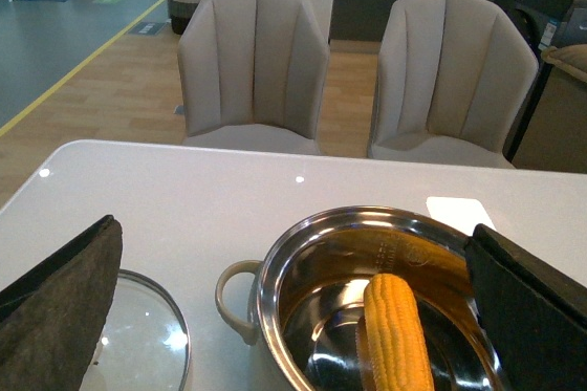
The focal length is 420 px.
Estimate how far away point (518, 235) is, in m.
0.62
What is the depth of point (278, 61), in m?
1.37
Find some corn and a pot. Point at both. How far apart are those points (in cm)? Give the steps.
Corn: at (397, 329), depth ≈ 32.9 cm
Pot: at (272, 270), depth ≈ 37.6 cm
Difference in the image plane ≈ 10.3 cm
Depth difference = 37.6 - 32.9 = 4.7 cm
Straight-line distance = √(difference in the image plane² + depth difference²) = √(10.3² + 4.7²) = 11.3 cm
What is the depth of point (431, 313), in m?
0.43
